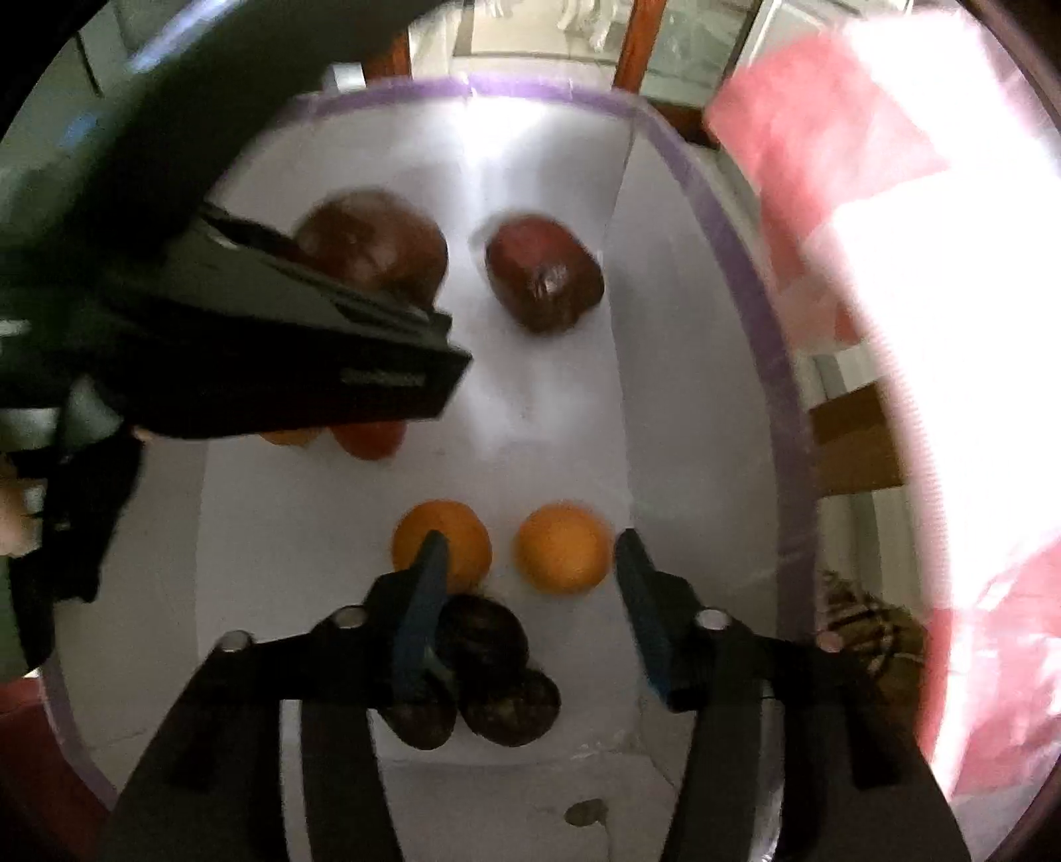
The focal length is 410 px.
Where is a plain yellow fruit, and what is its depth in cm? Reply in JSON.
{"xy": [565, 543], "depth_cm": 15.6}
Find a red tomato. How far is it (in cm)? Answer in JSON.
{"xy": [370, 441], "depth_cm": 16.4}
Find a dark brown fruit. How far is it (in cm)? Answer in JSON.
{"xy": [547, 280], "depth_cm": 17.5}
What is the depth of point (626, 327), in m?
0.195
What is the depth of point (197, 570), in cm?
15.4
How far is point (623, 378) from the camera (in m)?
0.203
